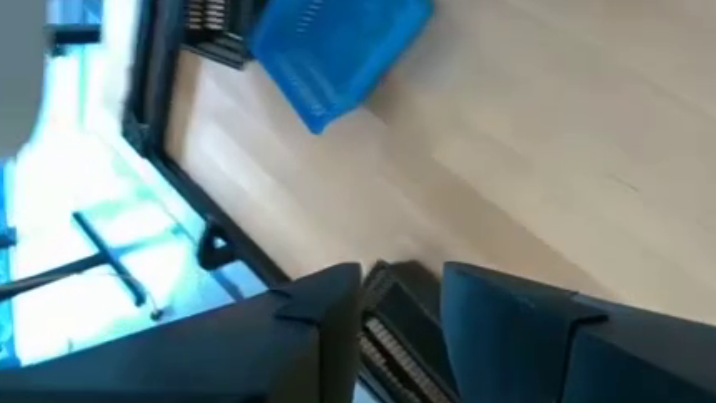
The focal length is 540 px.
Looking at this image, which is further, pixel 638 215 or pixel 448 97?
pixel 448 97

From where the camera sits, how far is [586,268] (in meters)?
0.401

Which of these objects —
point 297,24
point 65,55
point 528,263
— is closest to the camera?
point 528,263

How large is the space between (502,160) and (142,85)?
553mm

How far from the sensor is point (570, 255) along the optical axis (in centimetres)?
40.8

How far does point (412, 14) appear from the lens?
0.413 m

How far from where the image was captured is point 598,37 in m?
0.358

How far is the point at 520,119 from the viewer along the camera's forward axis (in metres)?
0.410

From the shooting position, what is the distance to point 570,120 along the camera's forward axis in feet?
1.260

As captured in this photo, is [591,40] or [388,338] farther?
[388,338]

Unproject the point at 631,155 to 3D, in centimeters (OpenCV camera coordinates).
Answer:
(18.4, -3.1, 36.1)

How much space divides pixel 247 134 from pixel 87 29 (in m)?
2.129

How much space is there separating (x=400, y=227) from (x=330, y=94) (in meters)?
0.143

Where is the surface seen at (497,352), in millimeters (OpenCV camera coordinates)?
(21, 22, 80)

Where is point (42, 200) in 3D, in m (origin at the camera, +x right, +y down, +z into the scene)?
(-2.204, -0.006, 3.729)

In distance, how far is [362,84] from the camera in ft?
1.501

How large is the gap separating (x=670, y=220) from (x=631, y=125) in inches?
2.64

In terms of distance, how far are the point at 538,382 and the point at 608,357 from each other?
0.044 ft

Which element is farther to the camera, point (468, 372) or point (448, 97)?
point (448, 97)

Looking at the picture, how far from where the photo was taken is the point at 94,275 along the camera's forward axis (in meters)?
3.506

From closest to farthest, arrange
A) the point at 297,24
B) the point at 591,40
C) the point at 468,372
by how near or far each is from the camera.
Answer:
the point at 468,372 < the point at 591,40 < the point at 297,24

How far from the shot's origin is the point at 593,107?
1.217ft

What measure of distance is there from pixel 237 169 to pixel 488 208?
35.7 cm
